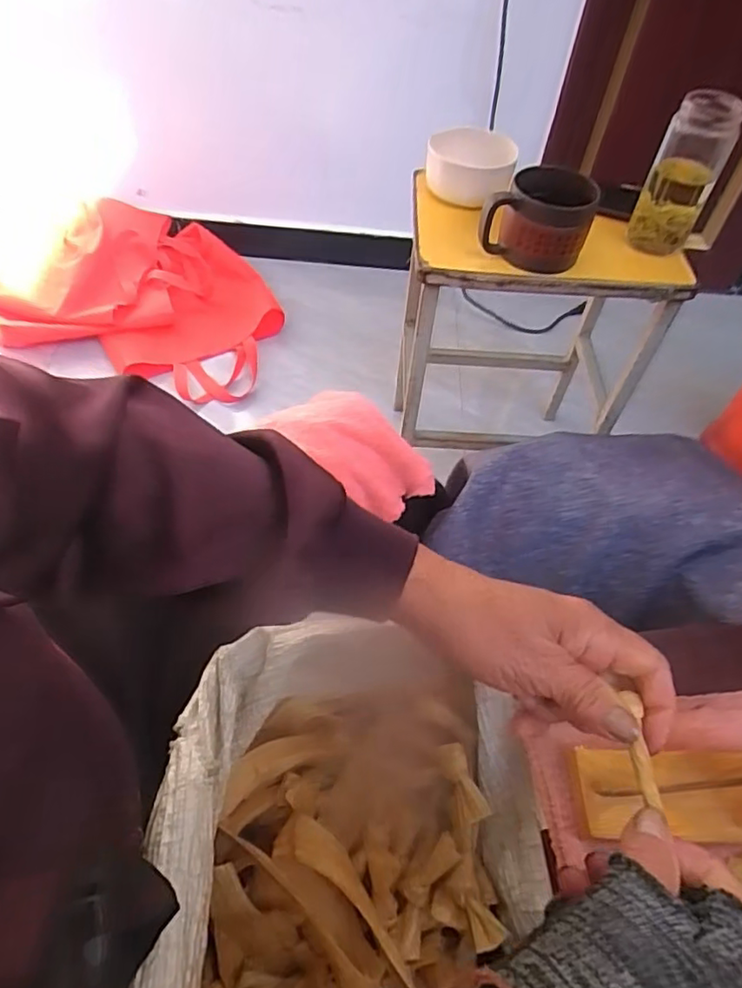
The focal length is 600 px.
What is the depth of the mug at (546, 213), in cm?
68.2
